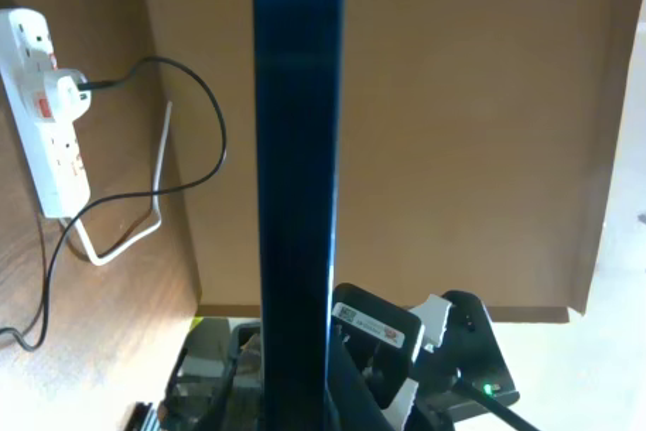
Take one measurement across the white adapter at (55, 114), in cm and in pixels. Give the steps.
Physical span: about 20.4 cm
Opposite edges: (23, 9), (83, 205)
Span in the image = sqrt((83 - 23)^2 + (205 - 9)^2) = 205 px
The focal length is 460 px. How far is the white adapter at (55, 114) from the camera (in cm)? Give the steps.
Distance = focal length * physical span / span in the image = 460 * 20.4 / 205 = 45.8 cm
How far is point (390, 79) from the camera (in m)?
0.797
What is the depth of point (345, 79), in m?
0.801
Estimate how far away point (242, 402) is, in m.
0.066
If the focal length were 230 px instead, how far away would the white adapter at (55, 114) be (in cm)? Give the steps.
Distance = focal length * physical span / span in the image = 230 * 20.4 / 205 = 22.9 cm
